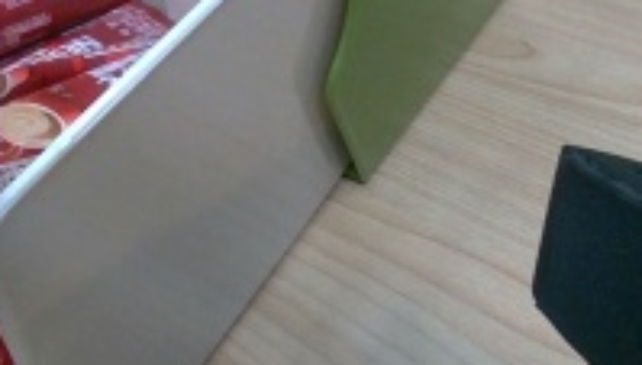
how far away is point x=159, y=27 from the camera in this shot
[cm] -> 22 centimeters
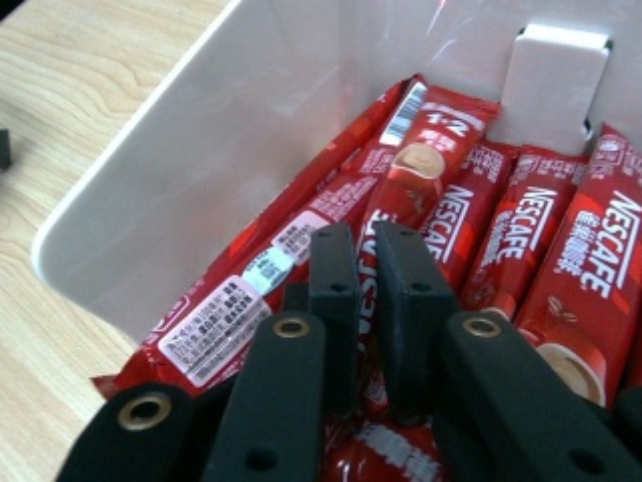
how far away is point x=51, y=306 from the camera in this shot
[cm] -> 22 centimeters
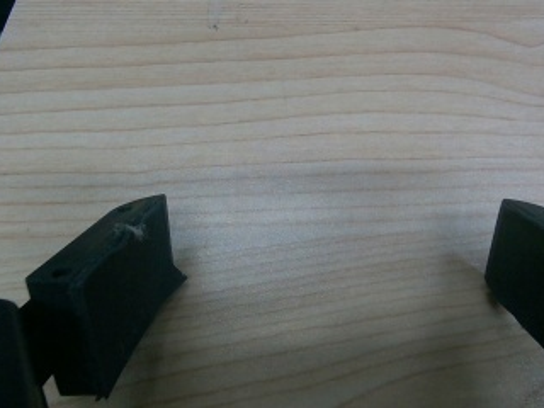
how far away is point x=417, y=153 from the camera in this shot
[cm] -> 12 centimeters
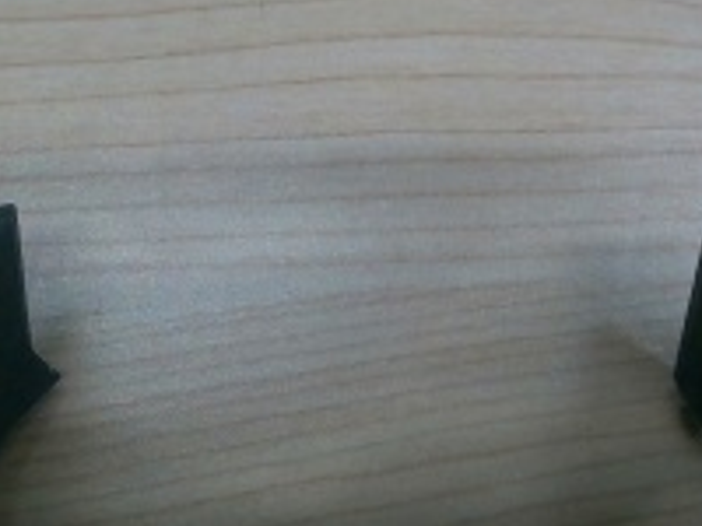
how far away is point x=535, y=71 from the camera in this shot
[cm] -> 13 centimeters
